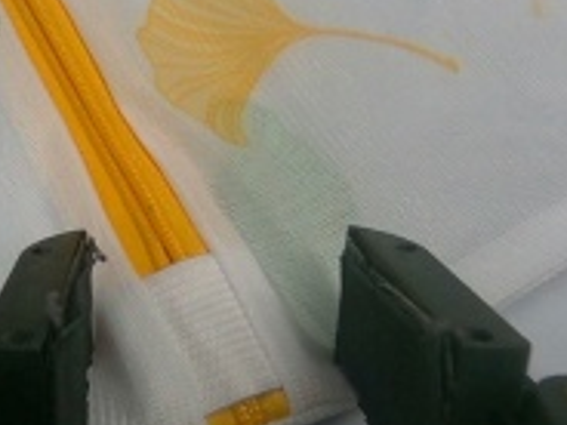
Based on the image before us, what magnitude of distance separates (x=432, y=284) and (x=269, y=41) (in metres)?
0.06

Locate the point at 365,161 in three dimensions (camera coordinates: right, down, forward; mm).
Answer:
(12, -8, 112)

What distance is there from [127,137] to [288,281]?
34mm

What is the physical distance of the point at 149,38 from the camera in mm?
123

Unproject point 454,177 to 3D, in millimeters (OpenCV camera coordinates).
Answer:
(26, -5, 113)

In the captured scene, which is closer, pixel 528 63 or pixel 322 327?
pixel 322 327

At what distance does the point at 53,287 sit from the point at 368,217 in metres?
0.05

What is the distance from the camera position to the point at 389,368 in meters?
0.08

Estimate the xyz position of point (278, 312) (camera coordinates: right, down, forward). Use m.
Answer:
(-0.001, 0.014, 0.094)

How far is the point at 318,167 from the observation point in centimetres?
11.0

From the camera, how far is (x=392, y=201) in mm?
109

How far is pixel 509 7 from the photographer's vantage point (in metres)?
0.14

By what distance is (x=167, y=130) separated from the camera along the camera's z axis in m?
0.11

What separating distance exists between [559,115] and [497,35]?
0.02 metres

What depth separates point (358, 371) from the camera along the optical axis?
8.8cm

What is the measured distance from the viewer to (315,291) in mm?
99

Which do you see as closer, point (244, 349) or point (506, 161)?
point (244, 349)

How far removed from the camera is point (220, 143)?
110 millimetres

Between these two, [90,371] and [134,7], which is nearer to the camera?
[90,371]

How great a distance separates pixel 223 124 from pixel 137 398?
0.160 feet

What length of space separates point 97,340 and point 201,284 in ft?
0.05
